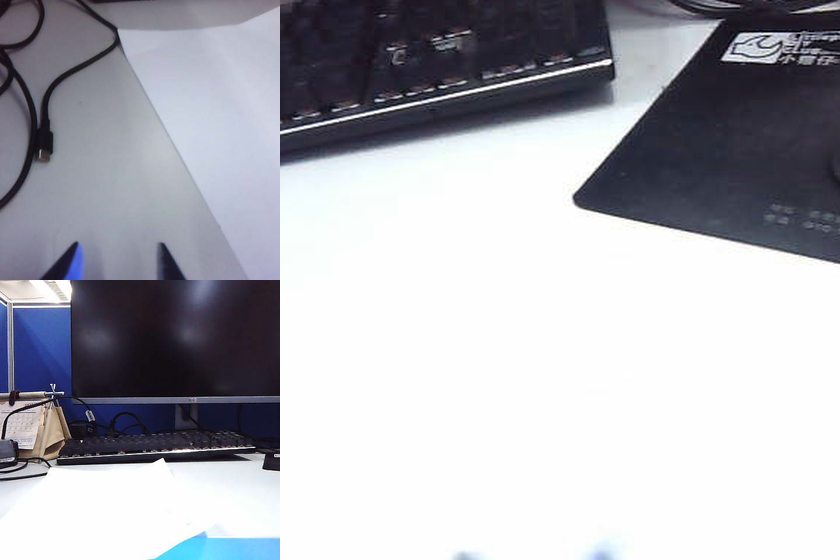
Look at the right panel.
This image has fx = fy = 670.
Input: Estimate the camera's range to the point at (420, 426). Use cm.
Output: 25.3 centimeters.
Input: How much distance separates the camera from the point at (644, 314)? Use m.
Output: 0.271 meters.
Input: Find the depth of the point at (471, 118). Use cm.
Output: 42.7 centimeters.
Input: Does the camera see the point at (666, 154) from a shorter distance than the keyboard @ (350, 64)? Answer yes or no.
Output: Yes.
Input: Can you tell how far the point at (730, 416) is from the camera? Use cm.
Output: 22.7 centimeters.
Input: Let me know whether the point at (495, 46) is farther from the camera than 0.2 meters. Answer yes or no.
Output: Yes.
